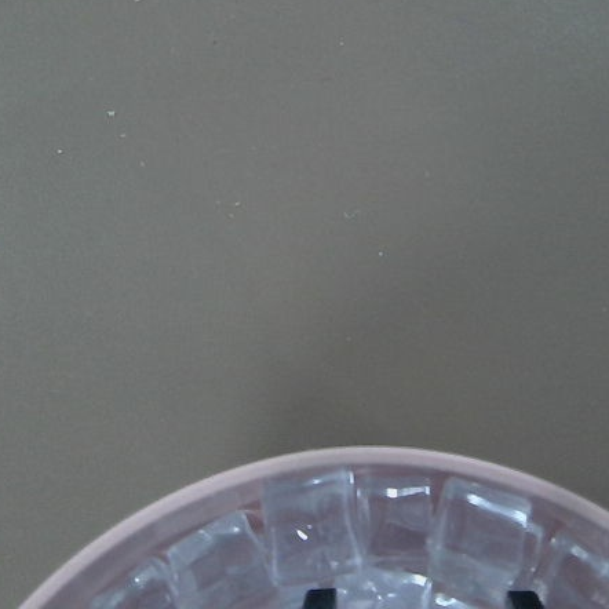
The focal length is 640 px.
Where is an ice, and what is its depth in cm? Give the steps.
Position in the image: (218, 564)
Opposite edges: (175, 579), (262, 549)
Apparent span = √((262 − 175)² + (579 − 549)²) = 92 px
Physical span ≈ 2.2 cm
Depth = focal length × physical span ÷ apparent span = 640 × 2.2 ÷ 92 = 15.3 cm
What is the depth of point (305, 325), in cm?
23.8
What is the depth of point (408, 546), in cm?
15.4
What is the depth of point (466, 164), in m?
0.246
